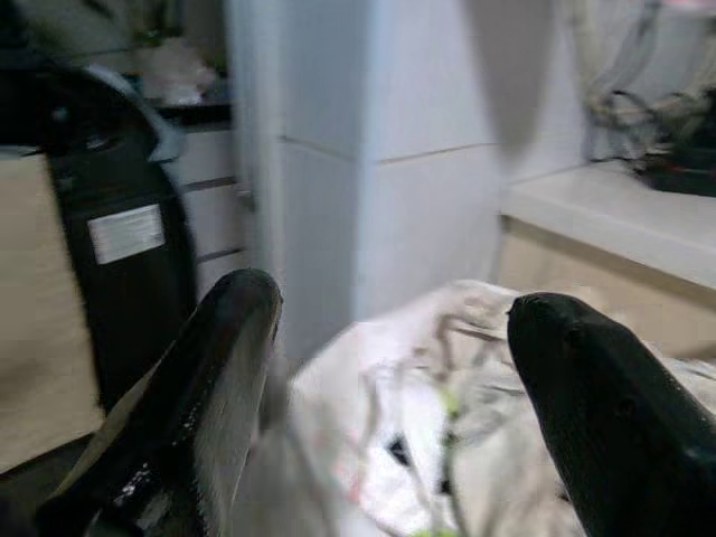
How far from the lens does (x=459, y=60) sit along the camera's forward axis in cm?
39.3

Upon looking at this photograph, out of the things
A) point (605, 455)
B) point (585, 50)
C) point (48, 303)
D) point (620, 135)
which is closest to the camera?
point (605, 455)

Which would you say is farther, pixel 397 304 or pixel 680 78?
pixel 680 78

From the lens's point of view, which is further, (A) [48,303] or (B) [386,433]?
(A) [48,303]

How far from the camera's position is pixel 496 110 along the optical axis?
1.508 feet

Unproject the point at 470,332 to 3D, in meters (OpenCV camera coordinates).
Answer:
(0.106, 0.065, 0.420)

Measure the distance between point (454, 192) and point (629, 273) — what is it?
0.643ft

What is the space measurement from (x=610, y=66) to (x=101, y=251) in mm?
640

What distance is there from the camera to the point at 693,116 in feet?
2.287

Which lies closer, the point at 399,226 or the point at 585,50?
the point at 399,226

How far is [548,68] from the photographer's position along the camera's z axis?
49.3 cm

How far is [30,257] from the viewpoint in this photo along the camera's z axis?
406 millimetres

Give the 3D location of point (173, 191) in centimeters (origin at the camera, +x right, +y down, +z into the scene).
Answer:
(-20.1, -7.9, 49.8)

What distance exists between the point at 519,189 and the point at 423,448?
32.5 centimetres

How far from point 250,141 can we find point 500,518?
0.402 metres

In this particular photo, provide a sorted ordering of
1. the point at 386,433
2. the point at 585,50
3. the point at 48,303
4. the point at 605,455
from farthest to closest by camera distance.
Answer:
the point at 585,50, the point at 48,303, the point at 386,433, the point at 605,455

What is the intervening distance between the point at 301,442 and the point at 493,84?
1.203 feet

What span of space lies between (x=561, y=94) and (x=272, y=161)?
1.148 feet

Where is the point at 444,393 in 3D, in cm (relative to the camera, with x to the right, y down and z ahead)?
(7.4, 10.9, 38.1)

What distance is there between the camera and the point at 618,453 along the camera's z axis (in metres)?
0.065

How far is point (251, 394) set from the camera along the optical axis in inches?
3.40

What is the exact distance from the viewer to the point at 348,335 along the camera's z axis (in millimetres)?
392

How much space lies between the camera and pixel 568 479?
0.256 feet
